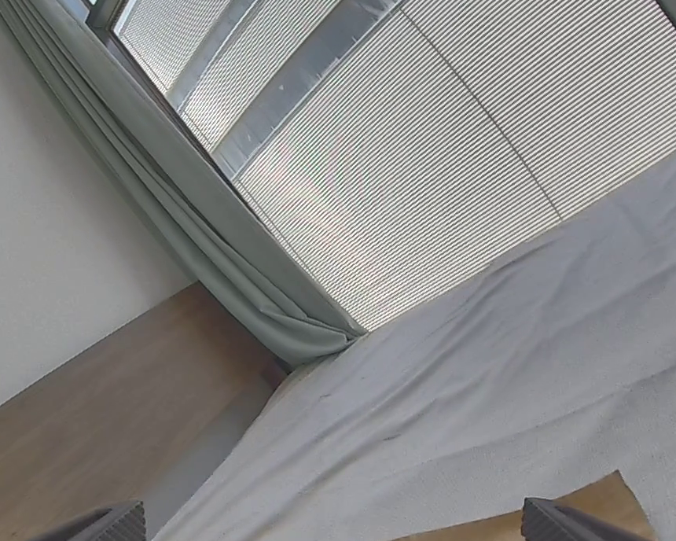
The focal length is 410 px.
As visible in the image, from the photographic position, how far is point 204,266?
1.30 m

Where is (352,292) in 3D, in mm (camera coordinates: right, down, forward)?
(48, 73, 1335)

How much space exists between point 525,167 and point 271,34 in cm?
84.7

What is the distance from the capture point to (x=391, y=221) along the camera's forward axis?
3.973 ft

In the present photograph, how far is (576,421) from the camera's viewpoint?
0.35 metres

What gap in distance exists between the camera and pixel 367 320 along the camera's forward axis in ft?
4.42

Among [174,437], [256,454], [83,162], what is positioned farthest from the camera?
[83,162]

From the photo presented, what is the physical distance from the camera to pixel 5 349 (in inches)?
34.24

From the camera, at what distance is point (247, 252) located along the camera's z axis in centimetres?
128.3

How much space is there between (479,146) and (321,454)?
2.828 feet

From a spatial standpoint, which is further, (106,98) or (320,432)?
(106,98)

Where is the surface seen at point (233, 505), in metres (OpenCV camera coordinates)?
(-0.201, 0.449, 0.692)

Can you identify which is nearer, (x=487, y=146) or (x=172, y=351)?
(x=487, y=146)

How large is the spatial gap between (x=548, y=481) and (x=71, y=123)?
1.83 m

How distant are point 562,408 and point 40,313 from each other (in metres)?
1.25

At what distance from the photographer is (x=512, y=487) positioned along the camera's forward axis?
0.33 meters

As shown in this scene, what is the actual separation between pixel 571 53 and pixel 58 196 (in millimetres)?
1597

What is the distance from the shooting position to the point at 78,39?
1232 millimetres

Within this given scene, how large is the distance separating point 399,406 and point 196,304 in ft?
3.02

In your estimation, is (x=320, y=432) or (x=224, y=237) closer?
(x=320, y=432)

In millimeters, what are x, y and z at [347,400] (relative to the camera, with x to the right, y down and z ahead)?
(21, 271, 824)

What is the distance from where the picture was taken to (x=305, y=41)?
3.705 feet

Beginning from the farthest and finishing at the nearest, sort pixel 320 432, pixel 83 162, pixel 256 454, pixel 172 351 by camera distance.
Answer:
pixel 83 162 > pixel 172 351 > pixel 256 454 > pixel 320 432
